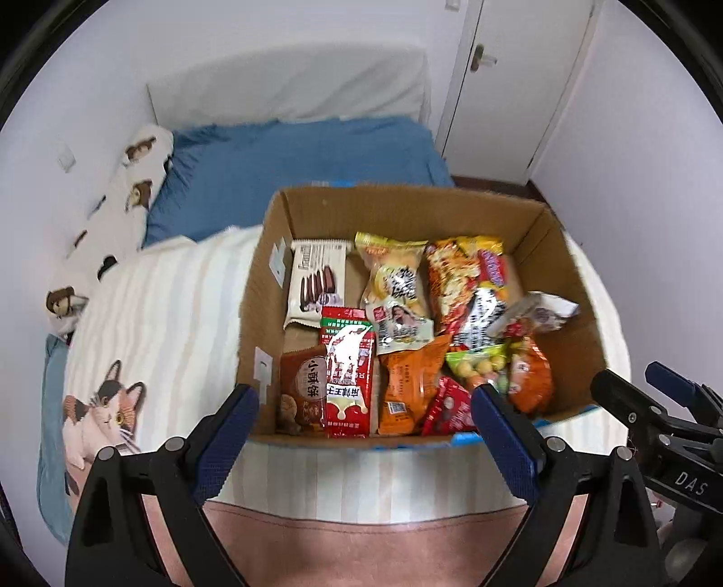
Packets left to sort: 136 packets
Input: What's the z-distance of the yellow bag at (398, 276) from the camera?
Output: 0.300 m.
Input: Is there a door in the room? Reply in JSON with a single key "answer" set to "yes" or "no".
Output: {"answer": "yes"}
Input: please estimate depth for the open cardboard box at (407, 208)
Output: 0.300 m.
Input: What depth would a depth sensor at the camera report for the white cookie pack at (319, 280)?
Output: 0.307 m.
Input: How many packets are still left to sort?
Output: 136 packets
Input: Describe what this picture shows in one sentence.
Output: An open cardboard box of colourful snack packets sits on a bed with striped and blue bedding, with a black gripper in the foreground.
